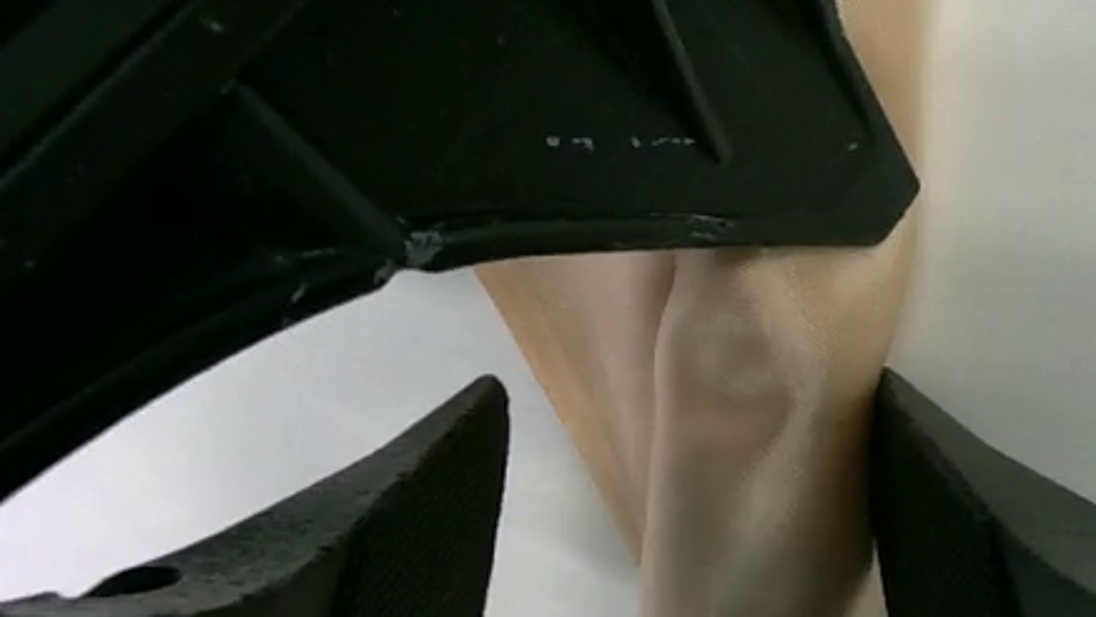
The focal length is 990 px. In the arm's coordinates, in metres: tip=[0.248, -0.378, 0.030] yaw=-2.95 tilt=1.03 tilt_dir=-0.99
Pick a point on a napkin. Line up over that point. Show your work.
Napkin: at (776, 517)
Going straight down, the gripper lands at: (677, 393)
Error right in the picture ≈ 0.018 m
Error up in the picture ≈ -0.017 m
Picture right, in the arm's axes = (cos(yaw), sin(yaw)) = (cos(-2.95), sin(-2.95)) = (-0.982, -0.190)
Picture up, in the arm's axes = (-sin(yaw), cos(yaw)) = (0.190, -0.982)
Move = error right × picture right + error up × picture up = 0.018 × (-0.982, -0.190) + (-0.017) × (0.190, -0.982) = (-0.021, 0.013) m
Target = tip + move = (0.248, -0.378) + (-0.021, 0.013) = (0.227, -0.365) m
Length of the move = √((-0.021)² + 0.013²) = 0.025 m
Already lined up (within 0.02 m)? 0.025 ≥ 0.02, so no
